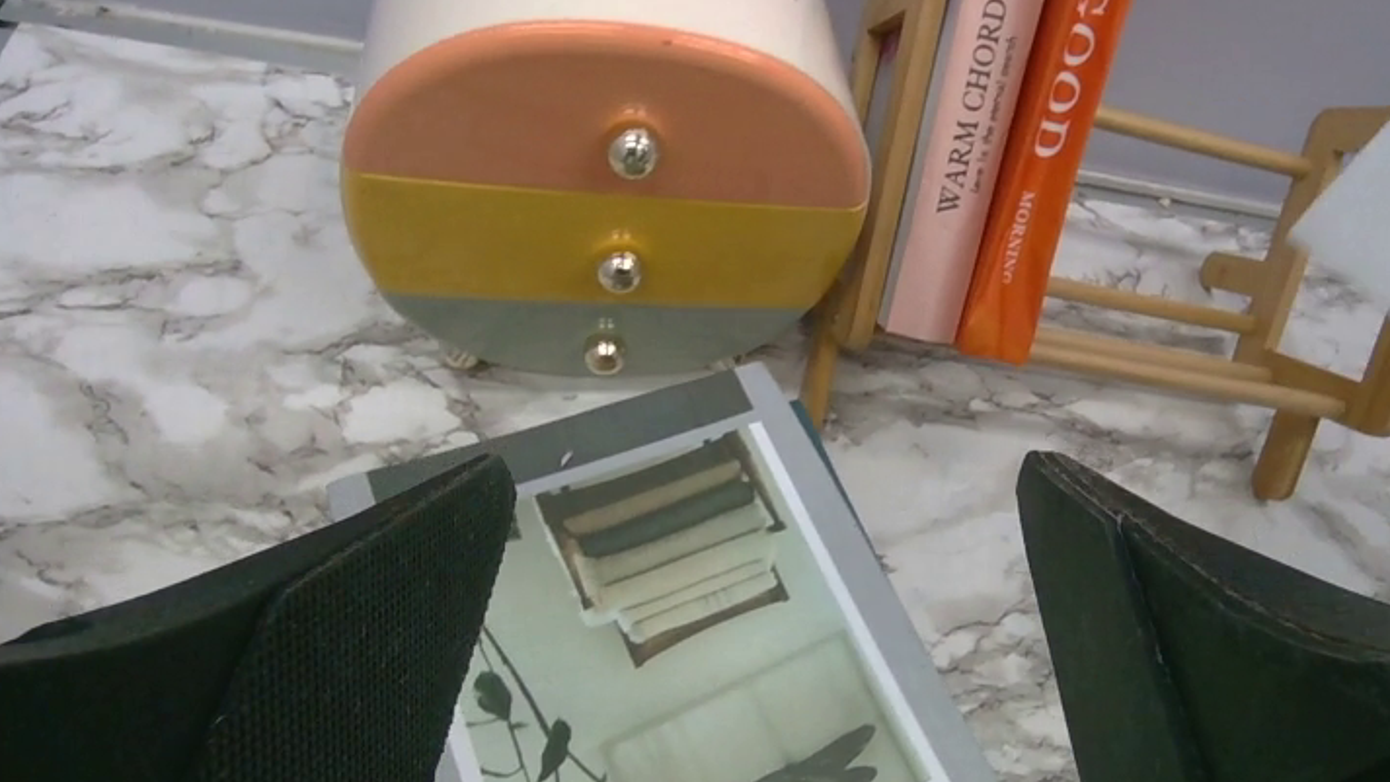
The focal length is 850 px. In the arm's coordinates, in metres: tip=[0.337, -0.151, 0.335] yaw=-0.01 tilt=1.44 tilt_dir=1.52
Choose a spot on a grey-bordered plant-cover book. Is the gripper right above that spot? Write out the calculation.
Grey-bordered plant-cover book: pixel (702, 685)
Where the gripper would land: (662, 653)
Error right in the image ≈ 0.013 m
Error up in the image ≈ -0.009 m
Image right, in the arm's axes = (cos(yaw), sin(yaw)) = (cos(-0.01), sin(-0.01)) = (1.000, -0.010)
Image up, in the arm's axes = (-sin(yaw), cos(yaw)) = (0.010, 1.000)
Move = error right * image right + error up * image up = 0.013 * (1.000, -0.010) + (-0.009) * (0.010, 1.000) = (0.013, -0.009) m
Goal = tip + move = (0.337, -0.151) + (0.013, -0.009) = (0.350, -0.160) m
Distance to move = sqrt(0.013^2 + (-0.009)^2) = 0.016 m
Lined up (within 0.02 m)? 0.016 < 0.02, so yes
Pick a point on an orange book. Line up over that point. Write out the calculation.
Orange book: pixel (1036, 178)
Where the gripper would land: (662, 653)
Error right in the image ≈ 0.155 m
Error up in the image ≈ 0.220 m
Image right, in the arm's axes = (cos(yaw), sin(yaw)) = (cos(-0.01), sin(-0.01)) = (1.000, -0.010)
Image up, in the arm's axes = (-sin(yaw), cos(yaw)) = (0.010, 1.000)
Move = error right * image right + error up * image up = 0.155 * (1.000, -0.010) + 0.220 * (0.010, 1.000) = (0.157, 0.218) m
Goal = tip + move = (0.337, -0.151) + (0.157, 0.218) = (0.494, 0.067) m
Distance to move = sqrt(0.157^2 + 0.218^2) = 0.269 m
Already lined up (within 0.02 m)? 0.269 >= 0.02, so no
